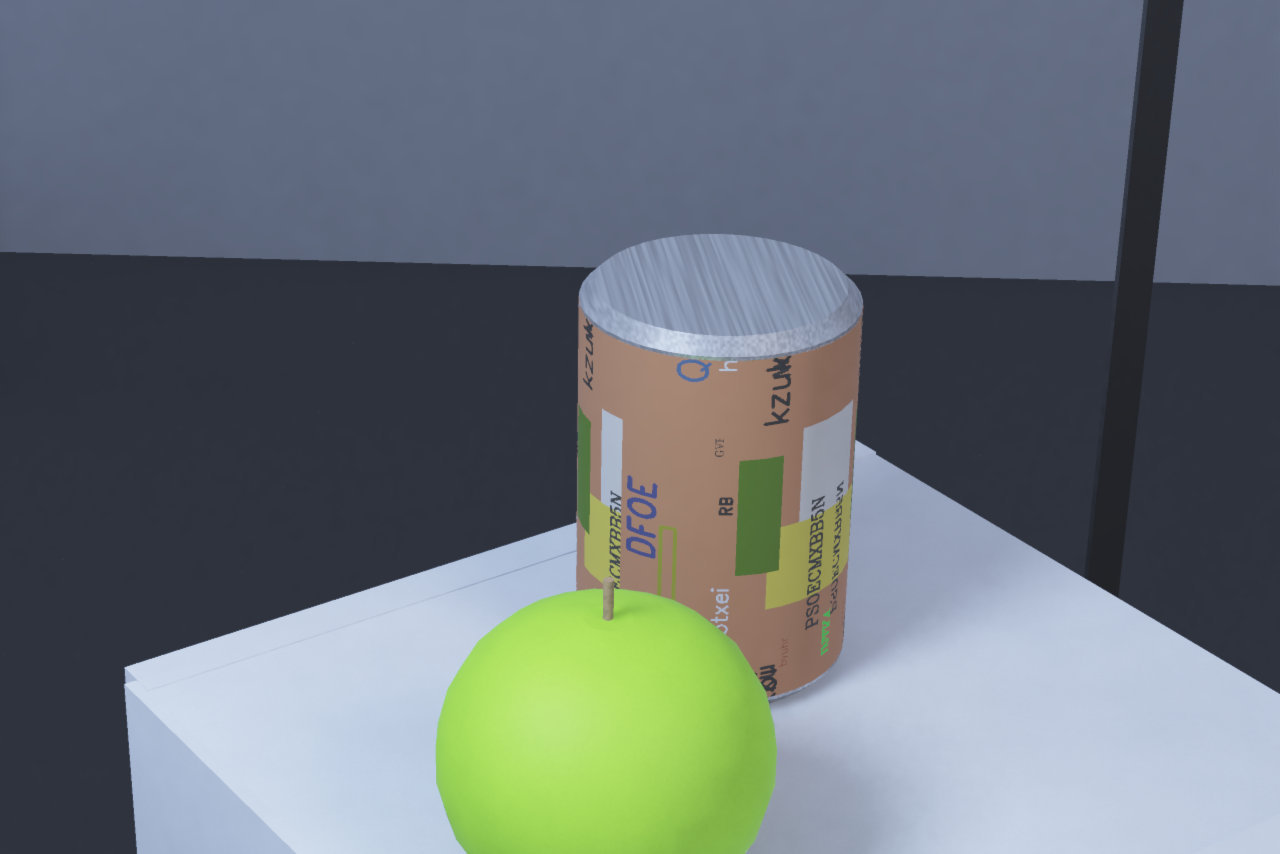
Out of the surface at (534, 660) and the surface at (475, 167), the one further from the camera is the surface at (475, 167).
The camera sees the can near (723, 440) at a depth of 0.7m.
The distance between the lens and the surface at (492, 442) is 3.6m.
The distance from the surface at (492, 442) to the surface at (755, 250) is 2.8m.
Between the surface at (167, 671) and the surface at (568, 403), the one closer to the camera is the surface at (167, 671).
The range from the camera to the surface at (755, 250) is 0.7m.
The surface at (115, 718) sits 3.0m from the camera.
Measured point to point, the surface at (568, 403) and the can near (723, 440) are 3.0m apart.
